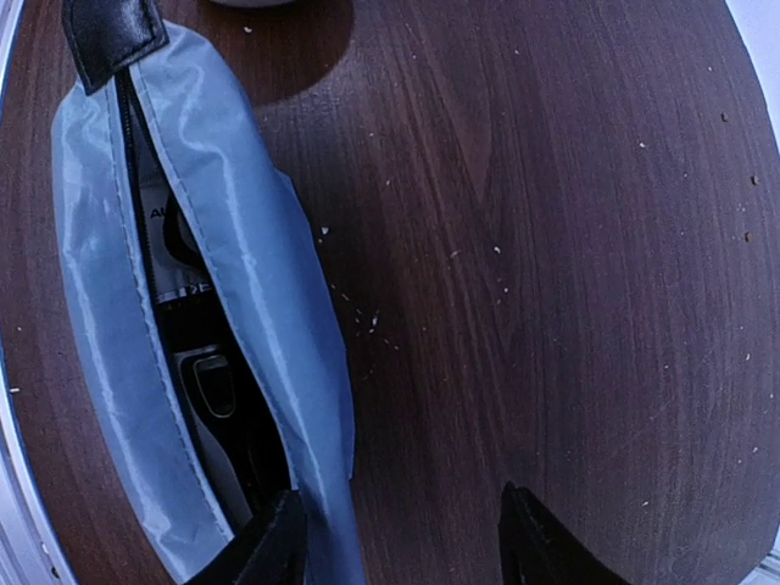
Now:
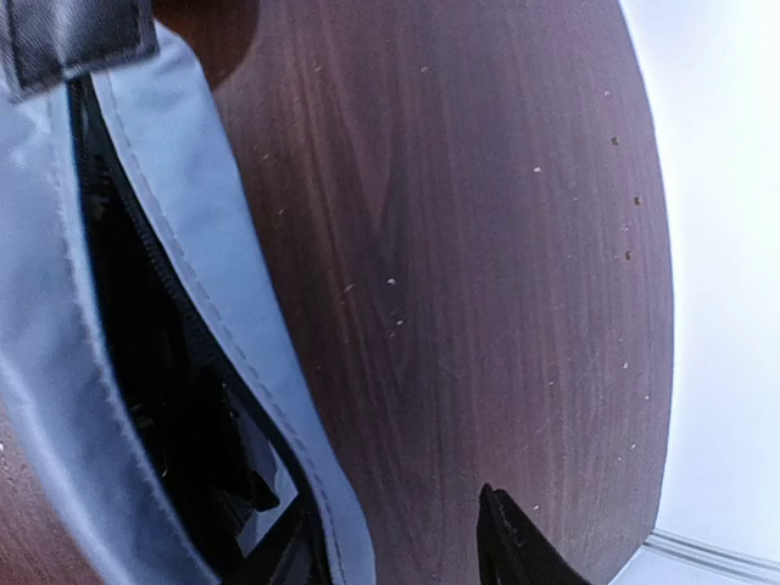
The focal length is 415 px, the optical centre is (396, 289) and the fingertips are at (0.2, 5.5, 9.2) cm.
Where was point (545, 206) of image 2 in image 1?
[653, 182]
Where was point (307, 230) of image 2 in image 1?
[413, 199]
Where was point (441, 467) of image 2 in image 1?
[546, 444]
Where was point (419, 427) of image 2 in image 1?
[525, 398]
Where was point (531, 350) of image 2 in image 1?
[645, 329]
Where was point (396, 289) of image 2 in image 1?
[502, 257]
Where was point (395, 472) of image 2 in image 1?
[497, 443]
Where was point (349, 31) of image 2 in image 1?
[439, 20]
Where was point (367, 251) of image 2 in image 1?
[472, 220]
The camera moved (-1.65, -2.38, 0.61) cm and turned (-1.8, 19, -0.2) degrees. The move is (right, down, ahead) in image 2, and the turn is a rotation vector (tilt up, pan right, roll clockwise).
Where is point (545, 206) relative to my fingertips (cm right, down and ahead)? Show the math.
Match in image 1: (653, 182)
Lens distortion: too large to triangulate
Estimated depth ≈ 28.7 cm
Right of the camera ≈ 11.0 cm
Down from the camera ≈ -6.1 cm
From the fingertips = (right, down, depth) - fingertips = (11.0, -6.1, 28.7) - (0.2, 5.5, 9.2) = (10.8, -11.6, 19.5) cm
If I closed now, would that point be between the fingertips? no
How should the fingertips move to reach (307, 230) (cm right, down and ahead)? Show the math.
Match in image 1: (413, 199)
Lens distortion: small
Corrected for the turn = (413, 199) rotated by (1.8, -19, 0.2) degrees = (272, 181)
Shift in y = 181 - 230 = -49 px
Pixels from centre = 181 - 289 = -108 px
Depth = (focal length * move down - pixels from centre * move ahead) / shift = (415 * (-2.38) - (-108) * 0.61) / (-49) = (-987.7 - (-65.88)) / (-49) = -921.82 / (-49) = 18.8 cm
Right of the camera = (x - centre x) * depth / focal length = (307 - 396) * 18.8 / 415 = -4.0 cm
Down from the camera = (y - centre y) * depth / focal length = (230 - 289) * 18.8 / 415 = -2.7 cm
From the fingertips = (right, down, depth) - fingertips = (-4.0, -2.7, 18.8) - (0.2, 5.5, 9.2) = (-4.2, -8.2, 9.6) cm
If I closed now, would that point be between the fingertips? no
